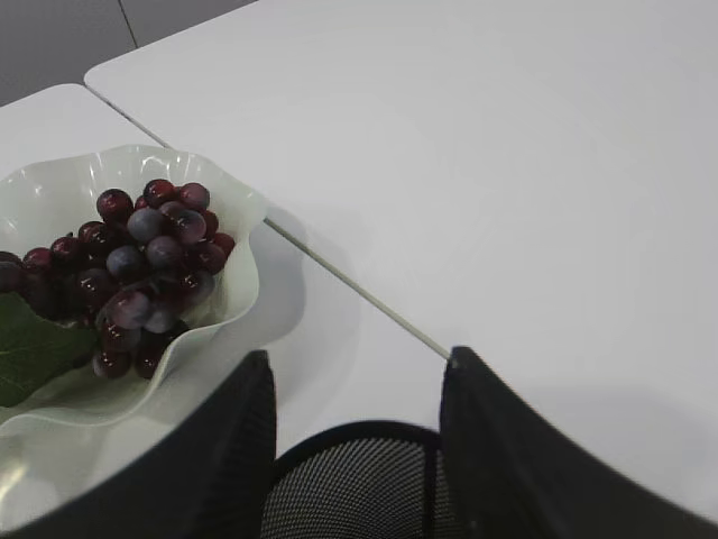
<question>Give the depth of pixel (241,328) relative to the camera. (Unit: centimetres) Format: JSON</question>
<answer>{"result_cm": 33.3}</answer>
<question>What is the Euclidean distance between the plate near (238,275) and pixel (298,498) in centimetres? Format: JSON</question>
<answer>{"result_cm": 15.5}</answer>
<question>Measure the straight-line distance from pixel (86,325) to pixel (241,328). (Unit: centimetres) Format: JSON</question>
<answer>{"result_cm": 8.4}</answer>
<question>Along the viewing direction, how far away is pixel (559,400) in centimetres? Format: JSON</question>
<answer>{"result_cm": 27.8}</answer>
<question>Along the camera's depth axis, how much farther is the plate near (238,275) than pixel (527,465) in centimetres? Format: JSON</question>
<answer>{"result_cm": 23.0}</answer>
